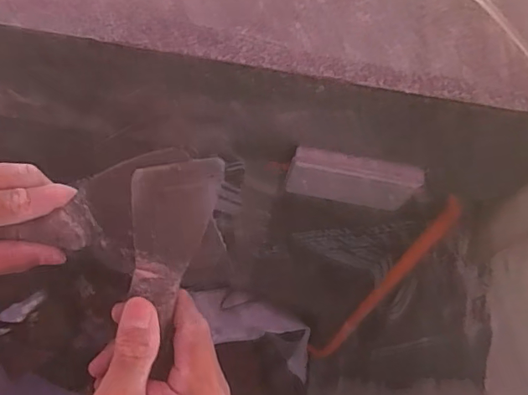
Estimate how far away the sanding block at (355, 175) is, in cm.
45.6
